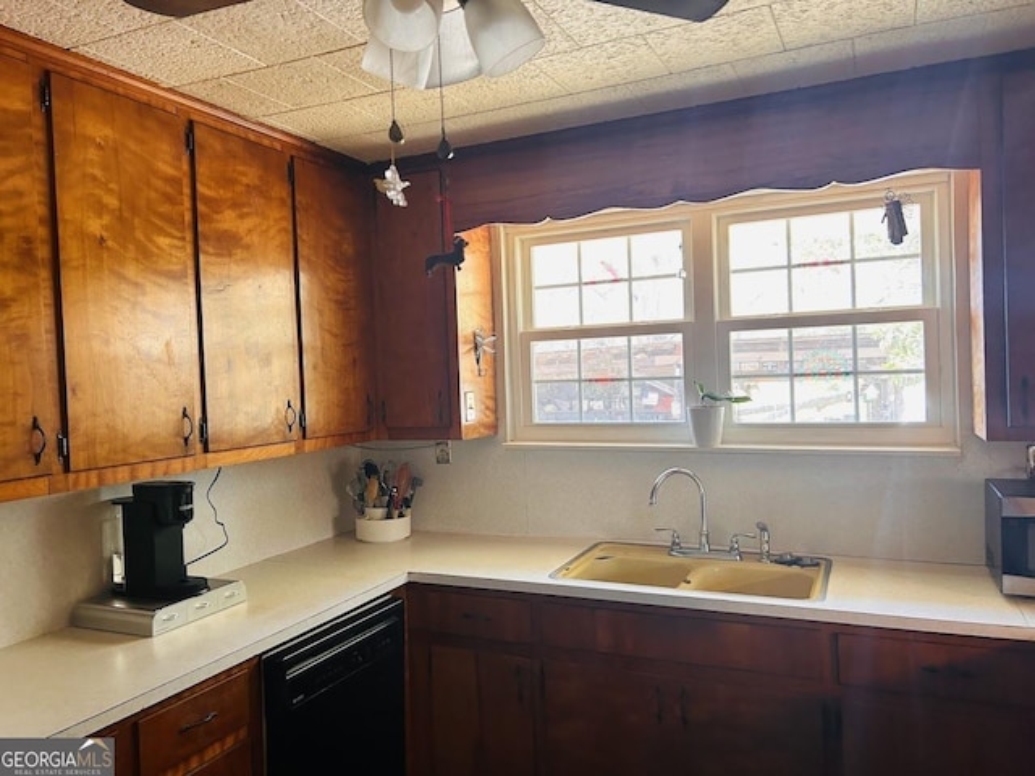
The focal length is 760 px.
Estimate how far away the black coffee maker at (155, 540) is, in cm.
214.5
